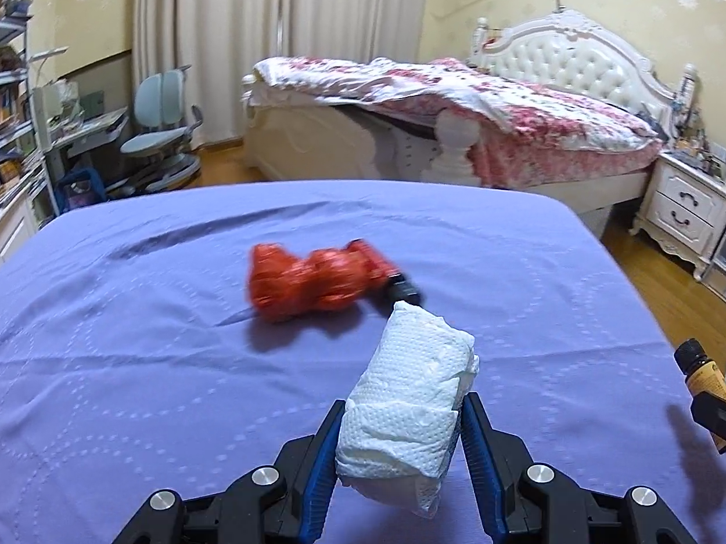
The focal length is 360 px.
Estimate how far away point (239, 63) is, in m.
1.946
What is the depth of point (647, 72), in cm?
145.3
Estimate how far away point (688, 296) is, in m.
1.387
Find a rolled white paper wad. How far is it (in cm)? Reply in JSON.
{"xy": [409, 412], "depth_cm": 9.5}
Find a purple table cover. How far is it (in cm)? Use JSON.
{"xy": [110, 383], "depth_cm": 16.5}
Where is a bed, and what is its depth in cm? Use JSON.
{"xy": [459, 105], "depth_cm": 57.4}
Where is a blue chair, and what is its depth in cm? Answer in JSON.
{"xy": [162, 122], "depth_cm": 167.3}
